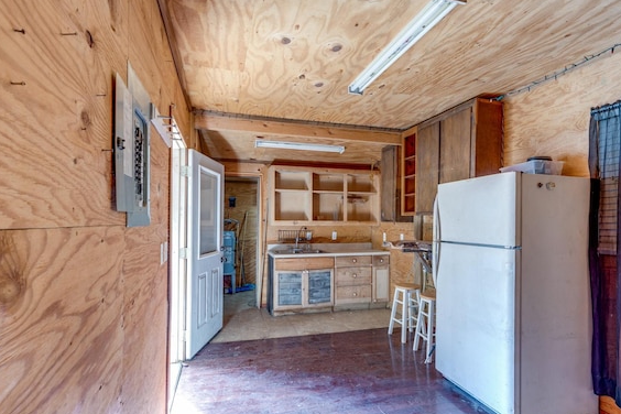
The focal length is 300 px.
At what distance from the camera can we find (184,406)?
2.15m

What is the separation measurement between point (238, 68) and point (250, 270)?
14.8 ft

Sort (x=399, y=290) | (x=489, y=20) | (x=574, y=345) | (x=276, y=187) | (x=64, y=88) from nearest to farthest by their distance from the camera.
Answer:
1. (x=64, y=88)
2. (x=489, y=20)
3. (x=574, y=345)
4. (x=399, y=290)
5. (x=276, y=187)

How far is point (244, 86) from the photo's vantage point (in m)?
2.60

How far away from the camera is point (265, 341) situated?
11.0 ft

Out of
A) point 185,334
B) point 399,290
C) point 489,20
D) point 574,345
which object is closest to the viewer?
point 489,20

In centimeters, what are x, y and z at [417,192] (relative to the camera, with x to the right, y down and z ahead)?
(128, -17, 364)

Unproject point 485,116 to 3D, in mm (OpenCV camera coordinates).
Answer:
(1620, -842, 2867)

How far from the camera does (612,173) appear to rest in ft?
6.83

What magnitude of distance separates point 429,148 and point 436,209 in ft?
3.40

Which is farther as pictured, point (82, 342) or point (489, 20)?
point (489, 20)

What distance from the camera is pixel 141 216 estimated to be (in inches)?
48.0

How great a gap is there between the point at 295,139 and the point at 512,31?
2.35 meters

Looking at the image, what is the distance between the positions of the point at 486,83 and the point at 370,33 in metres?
1.32

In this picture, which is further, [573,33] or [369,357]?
[369,357]

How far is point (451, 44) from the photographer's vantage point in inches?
78.5

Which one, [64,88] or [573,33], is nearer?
[64,88]

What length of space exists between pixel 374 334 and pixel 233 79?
314 centimetres

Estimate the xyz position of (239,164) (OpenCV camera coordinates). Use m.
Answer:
(-1.14, -0.67, 4.74)

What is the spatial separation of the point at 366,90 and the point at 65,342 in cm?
266

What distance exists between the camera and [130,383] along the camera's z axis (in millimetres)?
1140

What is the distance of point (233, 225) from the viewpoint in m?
5.87

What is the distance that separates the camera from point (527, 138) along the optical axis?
270 cm
